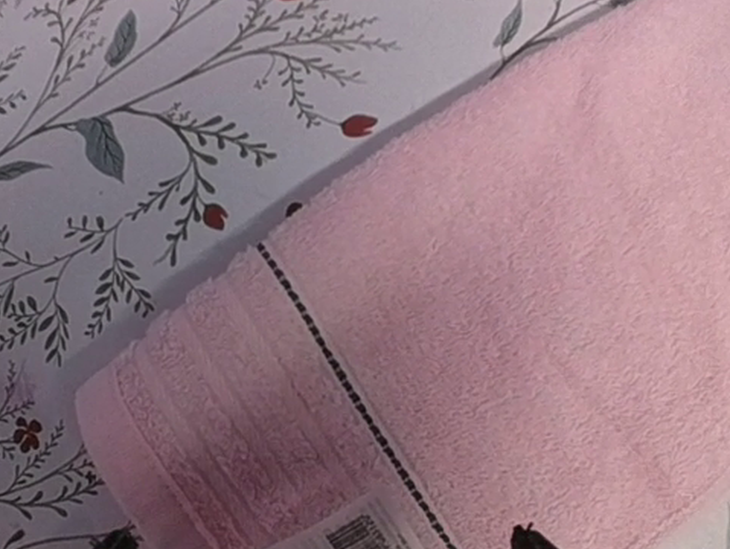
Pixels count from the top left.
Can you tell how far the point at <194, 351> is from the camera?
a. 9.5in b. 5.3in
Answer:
b.
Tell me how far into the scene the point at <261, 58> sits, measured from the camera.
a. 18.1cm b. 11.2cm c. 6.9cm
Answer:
a.
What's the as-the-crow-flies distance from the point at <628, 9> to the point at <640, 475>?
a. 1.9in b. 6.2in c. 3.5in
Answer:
b.
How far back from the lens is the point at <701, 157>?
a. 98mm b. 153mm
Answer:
b.
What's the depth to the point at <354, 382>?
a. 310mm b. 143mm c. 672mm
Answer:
b.
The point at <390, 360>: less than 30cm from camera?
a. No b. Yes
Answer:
b.
